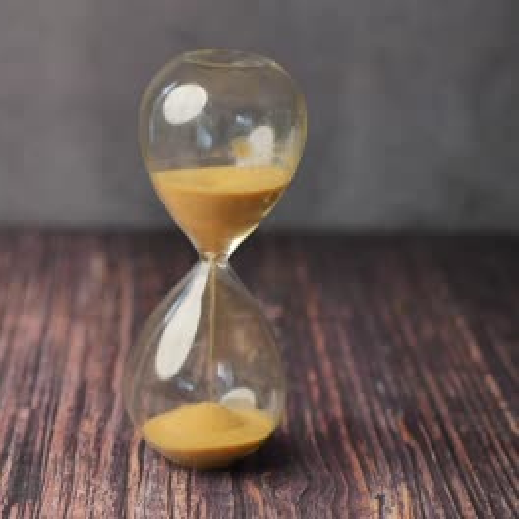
> Straight-line distance, the hourglass near (215,207) to the glass hourglass bottom bulb near (205,372)?
(A) 0.161 m (B) 0.103 m (C) 0.043 m (D) 0.066 m
(D)
> i need the depth for the surface at (252,105)
(A) 0.687 m (B) 1.466 m
(A)
> distance camera the hourglass near (215,207)
(A) 0.984 m (B) 0.685 m
(B)
> How long would a straight line from the surface at (258,189) to the surface at (319,439) be?
(A) 0.116 m (B) 0.169 m
(A)
